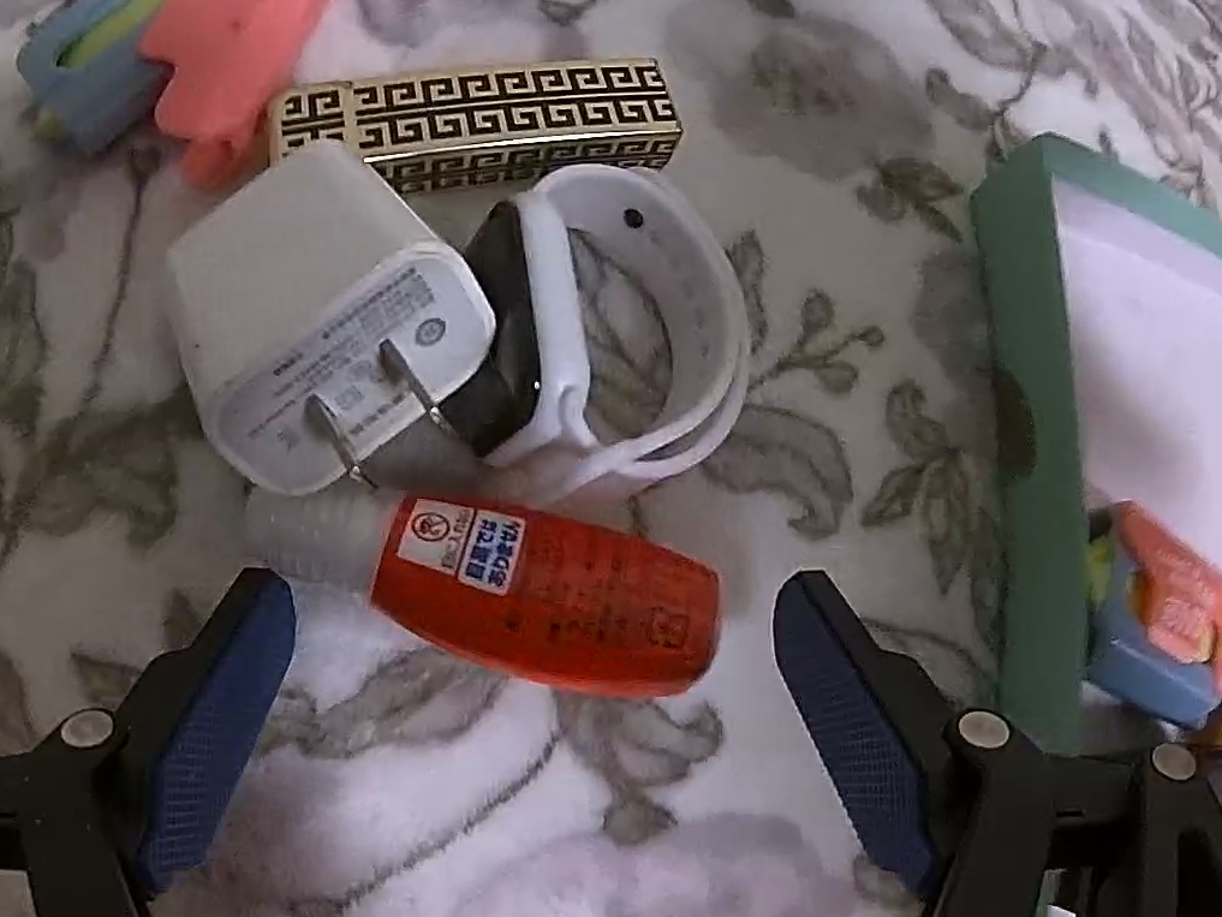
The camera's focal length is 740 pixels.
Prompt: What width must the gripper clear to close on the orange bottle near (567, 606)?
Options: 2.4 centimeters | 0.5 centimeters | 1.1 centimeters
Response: 2.4 centimeters

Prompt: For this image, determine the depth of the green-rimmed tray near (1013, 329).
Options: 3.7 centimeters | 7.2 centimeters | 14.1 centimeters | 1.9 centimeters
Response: 14.1 centimeters

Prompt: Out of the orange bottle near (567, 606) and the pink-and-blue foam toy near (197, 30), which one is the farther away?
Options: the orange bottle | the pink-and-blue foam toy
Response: the pink-and-blue foam toy

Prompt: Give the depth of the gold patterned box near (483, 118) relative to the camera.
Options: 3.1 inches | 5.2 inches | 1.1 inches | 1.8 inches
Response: 5.2 inches

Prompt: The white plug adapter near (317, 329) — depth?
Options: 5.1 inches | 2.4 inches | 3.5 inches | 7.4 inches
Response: 3.5 inches

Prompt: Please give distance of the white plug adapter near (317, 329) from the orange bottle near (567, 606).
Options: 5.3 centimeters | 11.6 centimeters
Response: 5.3 centimeters

